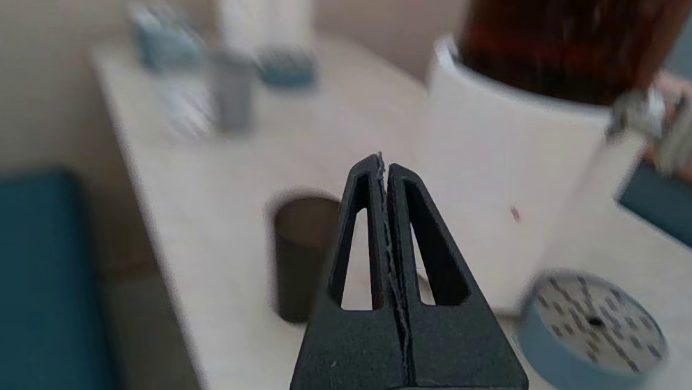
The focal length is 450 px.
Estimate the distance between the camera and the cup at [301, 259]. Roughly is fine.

Roughly 40 centimetres.

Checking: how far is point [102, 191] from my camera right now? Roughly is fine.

About 127 centimetres from the camera.

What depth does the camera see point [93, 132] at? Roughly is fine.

It's 117 centimetres away.

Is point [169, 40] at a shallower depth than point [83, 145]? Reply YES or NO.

YES

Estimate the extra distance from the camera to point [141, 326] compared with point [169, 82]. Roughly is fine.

About 62 centimetres.

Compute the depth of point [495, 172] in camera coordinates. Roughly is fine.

41 centimetres from the camera.

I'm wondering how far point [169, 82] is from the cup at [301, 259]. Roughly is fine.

I get 45 centimetres.

